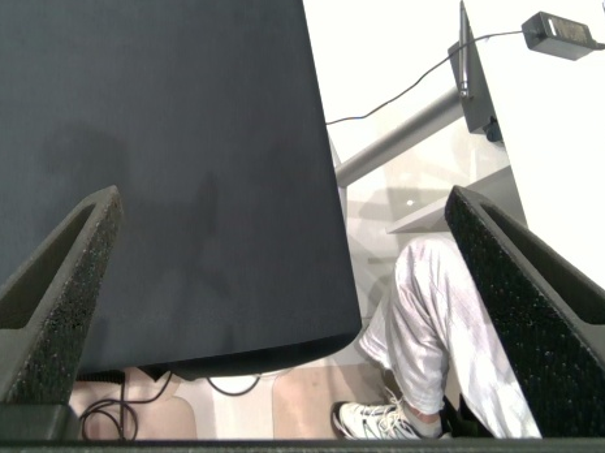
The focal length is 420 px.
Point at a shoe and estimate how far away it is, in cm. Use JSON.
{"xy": [362, 421], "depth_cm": 101.3}
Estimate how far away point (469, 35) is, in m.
0.62
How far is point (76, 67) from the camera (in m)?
0.36
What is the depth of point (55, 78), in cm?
35.2
